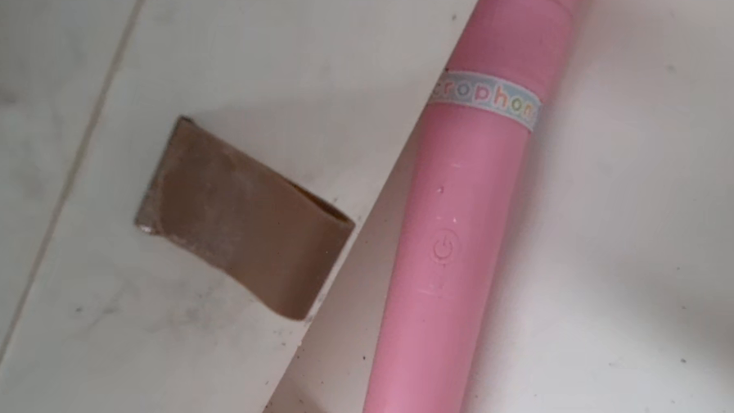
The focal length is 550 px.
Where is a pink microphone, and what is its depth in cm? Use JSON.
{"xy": [503, 69], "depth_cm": 16.3}
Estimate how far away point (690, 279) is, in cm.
17.4
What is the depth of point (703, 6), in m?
0.177
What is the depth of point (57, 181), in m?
0.087
